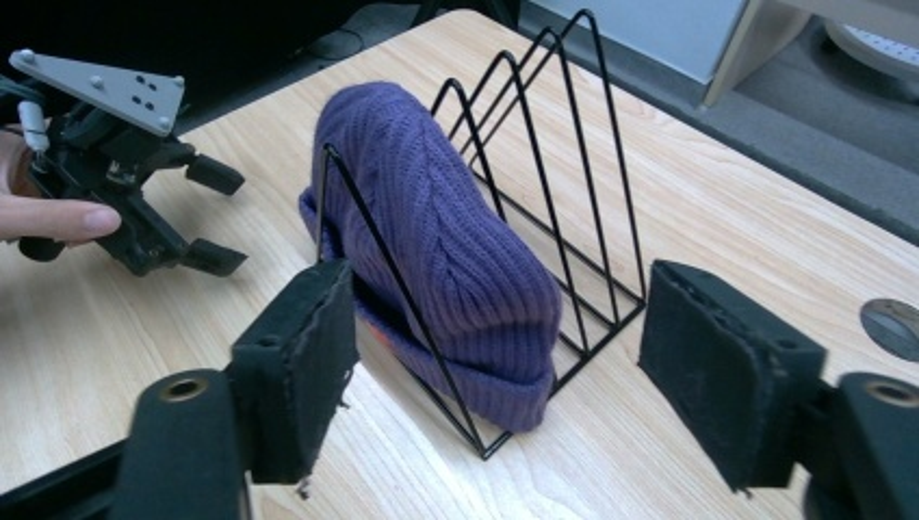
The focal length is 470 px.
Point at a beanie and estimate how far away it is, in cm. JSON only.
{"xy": [484, 287], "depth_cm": 18.8}
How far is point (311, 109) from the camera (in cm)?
48.2
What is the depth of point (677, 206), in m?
0.391
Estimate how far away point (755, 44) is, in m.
1.303
